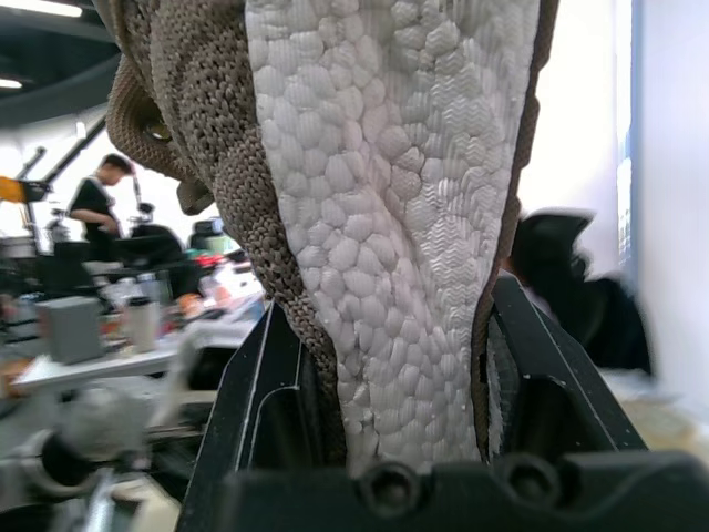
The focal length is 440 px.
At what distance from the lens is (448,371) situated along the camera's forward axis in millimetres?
73

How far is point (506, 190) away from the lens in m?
0.071

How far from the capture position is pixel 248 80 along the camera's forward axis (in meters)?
0.063

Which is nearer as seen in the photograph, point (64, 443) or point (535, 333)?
point (535, 333)

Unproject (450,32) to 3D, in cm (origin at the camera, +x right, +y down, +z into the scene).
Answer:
(1.4, -3.3, 6.2)

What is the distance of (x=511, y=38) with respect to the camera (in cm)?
6.5

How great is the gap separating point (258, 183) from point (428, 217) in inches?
1.06

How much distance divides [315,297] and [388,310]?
1.2 centimetres

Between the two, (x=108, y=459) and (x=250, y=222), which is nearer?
(x=250, y=222)

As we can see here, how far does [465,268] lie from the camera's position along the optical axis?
7.0cm

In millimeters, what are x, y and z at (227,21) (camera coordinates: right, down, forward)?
(-18, -35, 62)

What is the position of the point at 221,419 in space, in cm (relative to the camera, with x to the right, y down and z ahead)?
(-1.9, 2.3, 6.2)

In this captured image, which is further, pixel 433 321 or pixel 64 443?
pixel 64 443

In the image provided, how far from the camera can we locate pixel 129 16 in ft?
0.223

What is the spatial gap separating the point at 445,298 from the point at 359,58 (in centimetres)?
3.9

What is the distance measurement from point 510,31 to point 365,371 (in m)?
0.056

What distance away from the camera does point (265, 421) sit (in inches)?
2.37

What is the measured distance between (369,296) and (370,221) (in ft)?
0.037

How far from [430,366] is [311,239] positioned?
29 mm

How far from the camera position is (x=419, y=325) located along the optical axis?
7.0 cm

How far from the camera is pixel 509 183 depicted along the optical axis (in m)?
0.071
